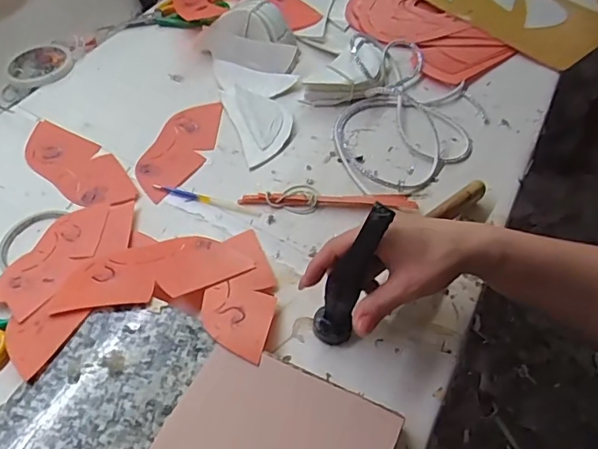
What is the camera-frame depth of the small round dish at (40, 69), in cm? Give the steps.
Opposite edges: (7, 78), (71, 54)
Actual span across the line of sight ≈ 9.3 cm
Apparent span = √((71 - 7)² + (78 - 54)²) = 68 px
Focal length ≈ 530 px
Depth = focal length · actual span / apparent span = 530 · 9.3 / 68 = 72.5 cm
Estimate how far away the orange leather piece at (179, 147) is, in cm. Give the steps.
Opposite edges: (219, 102), (149, 197)
Actual span across the line of sight ≈ 14.1 cm
Apparent span = √((219 - 149)² + (197 - 102)²) = 118 px
Depth = focal length · actual span / apparent span = 530 · 14.1 / 118 = 63.3 cm
